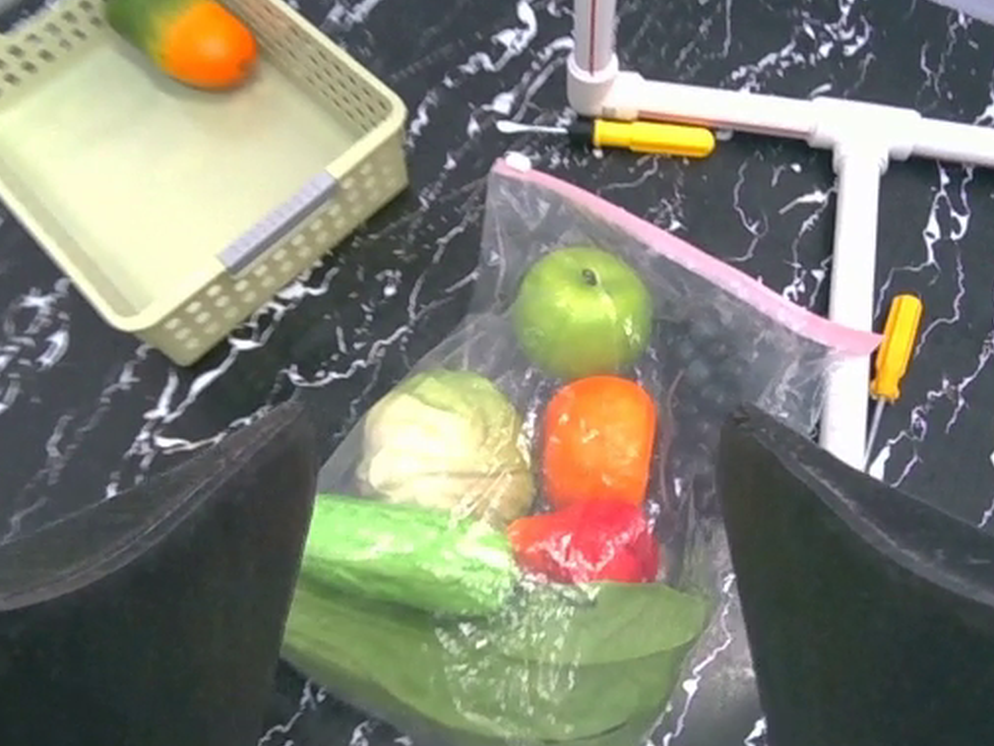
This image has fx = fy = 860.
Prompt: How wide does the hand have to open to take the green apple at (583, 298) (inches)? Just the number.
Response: 3.1

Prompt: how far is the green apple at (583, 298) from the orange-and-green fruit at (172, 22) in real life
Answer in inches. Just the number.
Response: 14.0

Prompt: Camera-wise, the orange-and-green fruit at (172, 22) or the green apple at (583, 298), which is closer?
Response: green apple

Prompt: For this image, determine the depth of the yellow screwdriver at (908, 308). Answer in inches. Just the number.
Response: 20.4

